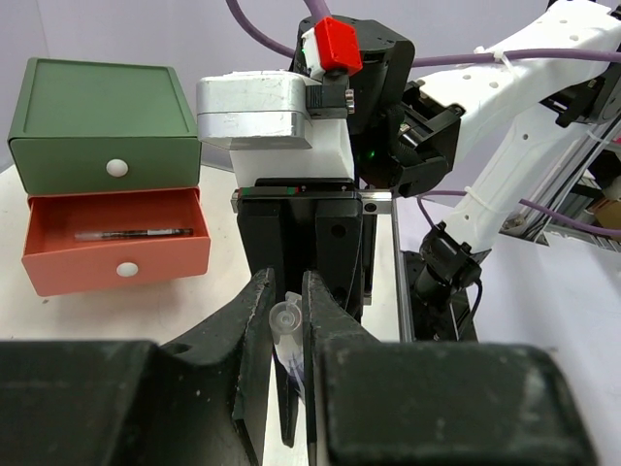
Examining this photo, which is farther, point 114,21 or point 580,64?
point 114,21

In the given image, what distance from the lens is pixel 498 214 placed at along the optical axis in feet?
1.60

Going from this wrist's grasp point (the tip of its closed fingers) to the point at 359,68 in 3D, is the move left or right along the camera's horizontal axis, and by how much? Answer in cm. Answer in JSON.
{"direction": "right", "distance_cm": 2.8}

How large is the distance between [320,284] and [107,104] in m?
0.43

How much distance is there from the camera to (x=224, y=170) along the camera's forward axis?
0.78 meters

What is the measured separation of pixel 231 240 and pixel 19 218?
0.32 meters

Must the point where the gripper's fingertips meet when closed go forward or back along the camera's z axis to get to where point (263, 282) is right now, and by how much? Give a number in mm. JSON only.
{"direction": "back", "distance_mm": 21}

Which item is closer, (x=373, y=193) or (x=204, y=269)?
(x=373, y=193)

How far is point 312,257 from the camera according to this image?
20.0 cm

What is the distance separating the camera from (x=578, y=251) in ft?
2.77

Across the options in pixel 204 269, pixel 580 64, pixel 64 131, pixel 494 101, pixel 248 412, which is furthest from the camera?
pixel 204 269

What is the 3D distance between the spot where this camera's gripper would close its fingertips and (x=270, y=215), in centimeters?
3.8

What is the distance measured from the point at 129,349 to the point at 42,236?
0.49 metres

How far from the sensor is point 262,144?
0.16m

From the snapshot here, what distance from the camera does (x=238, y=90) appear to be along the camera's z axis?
13.9 centimetres

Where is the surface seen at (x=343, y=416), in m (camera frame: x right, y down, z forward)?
(0.003, 0.015, 0.033)

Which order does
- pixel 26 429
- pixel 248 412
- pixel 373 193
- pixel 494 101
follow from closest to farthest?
pixel 26 429 < pixel 248 412 < pixel 373 193 < pixel 494 101

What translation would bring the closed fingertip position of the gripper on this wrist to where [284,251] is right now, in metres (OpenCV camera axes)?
(-0.004, -0.009, 0.036)

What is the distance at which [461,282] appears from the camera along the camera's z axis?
1.803ft

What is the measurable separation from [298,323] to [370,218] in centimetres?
9.7

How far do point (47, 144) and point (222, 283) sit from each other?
28.6cm

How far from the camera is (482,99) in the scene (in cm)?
29.5

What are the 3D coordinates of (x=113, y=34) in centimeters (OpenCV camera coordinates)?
(-35.3, -37.5, 70.0)

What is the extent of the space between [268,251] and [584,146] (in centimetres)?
75.8

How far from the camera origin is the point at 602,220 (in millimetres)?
2285

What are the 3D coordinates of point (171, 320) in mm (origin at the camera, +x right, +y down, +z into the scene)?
(-175, 112, 505)

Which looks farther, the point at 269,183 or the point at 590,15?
the point at 590,15
